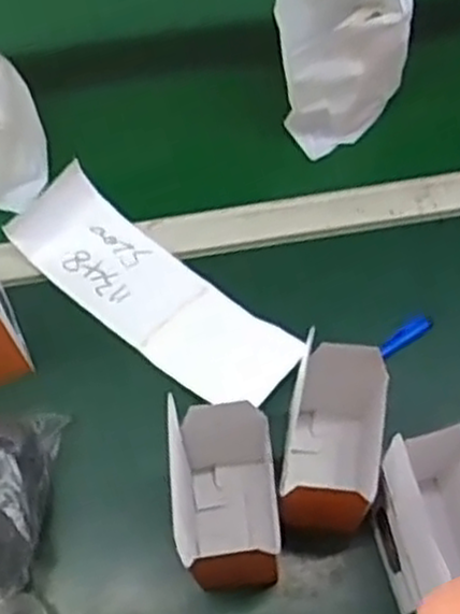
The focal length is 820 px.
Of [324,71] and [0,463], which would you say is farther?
[324,71]

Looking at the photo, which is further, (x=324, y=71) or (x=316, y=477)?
(x=324, y=71)

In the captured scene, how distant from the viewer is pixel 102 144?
1235 millimetres

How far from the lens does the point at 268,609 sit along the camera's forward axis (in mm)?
620

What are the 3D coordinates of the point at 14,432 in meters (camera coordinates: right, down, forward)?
(-0.168, 0.098, 0.637)

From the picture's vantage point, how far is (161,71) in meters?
1.19

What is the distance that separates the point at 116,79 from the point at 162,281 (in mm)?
559

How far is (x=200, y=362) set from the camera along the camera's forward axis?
2.319 feet

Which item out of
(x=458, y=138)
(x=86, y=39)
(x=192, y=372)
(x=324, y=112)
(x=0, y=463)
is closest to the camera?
(x=0, y=463)

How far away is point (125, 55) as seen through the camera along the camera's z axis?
117.9cm

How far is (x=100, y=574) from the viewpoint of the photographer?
65.3cm

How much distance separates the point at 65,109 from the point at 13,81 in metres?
0.47

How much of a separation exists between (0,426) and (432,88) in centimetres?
71.3

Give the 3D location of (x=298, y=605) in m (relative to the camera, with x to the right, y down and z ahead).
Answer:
(0.053, 0.231, 0.619)

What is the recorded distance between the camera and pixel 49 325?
0.74 meters

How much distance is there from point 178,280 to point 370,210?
191 millimetres

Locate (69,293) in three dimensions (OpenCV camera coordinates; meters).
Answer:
(-0.144, -0.012, 0.737)

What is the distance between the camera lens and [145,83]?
1.20 meters

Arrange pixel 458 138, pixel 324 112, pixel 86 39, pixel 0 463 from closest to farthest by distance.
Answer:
pixel 0 463 < pixel 324 112 < pixel 458 138 < pixel 86 39

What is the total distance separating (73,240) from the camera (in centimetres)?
75.5

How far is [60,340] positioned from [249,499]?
0.759ft

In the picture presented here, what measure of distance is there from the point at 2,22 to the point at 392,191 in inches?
25.41

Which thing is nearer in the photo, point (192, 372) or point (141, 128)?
point (192, 372)
